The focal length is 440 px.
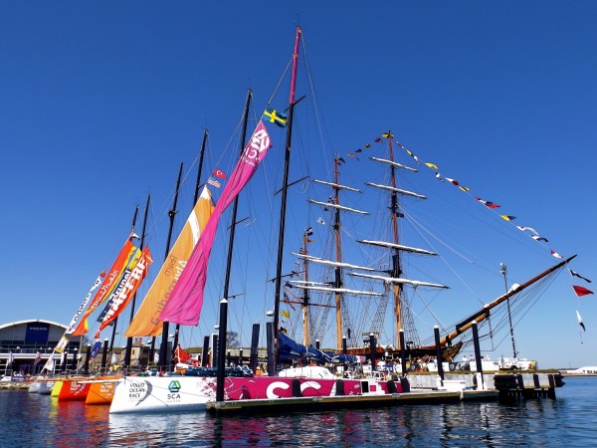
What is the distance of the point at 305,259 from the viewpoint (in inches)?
2680

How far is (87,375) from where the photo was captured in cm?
4103

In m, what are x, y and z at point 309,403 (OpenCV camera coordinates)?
(0.65, 10.24, 25.25)

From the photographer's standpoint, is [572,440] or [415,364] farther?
[415,364]

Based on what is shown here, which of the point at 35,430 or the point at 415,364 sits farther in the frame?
the point at 415,364

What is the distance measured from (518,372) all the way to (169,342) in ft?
93.7

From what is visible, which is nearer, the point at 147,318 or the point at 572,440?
the point at 572,440

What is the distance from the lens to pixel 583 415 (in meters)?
26.2

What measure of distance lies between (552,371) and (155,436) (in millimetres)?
35308

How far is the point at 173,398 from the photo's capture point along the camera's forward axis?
77.5 ft

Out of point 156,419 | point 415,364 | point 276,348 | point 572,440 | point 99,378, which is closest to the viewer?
point 572,440

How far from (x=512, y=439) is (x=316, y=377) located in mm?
12143

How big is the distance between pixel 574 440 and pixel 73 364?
7170 centimetres

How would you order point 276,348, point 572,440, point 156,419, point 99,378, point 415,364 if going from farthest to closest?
point 415,364 → point 99,378 → point 276,348 → point 156,419 → point 572,440

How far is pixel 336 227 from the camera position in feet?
213

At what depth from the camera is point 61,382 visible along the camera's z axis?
39.1 meters

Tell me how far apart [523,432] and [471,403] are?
12.6 meters

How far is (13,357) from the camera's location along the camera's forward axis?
7731cm

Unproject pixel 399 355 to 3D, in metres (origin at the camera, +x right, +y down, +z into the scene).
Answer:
(10.90, 14.23, 47.81)

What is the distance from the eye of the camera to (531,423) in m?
22.2

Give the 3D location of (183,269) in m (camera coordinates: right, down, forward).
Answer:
(-7.12, 2.80, 27.44)

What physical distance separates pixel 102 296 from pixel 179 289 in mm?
20650

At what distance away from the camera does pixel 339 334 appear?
5884 centimetres
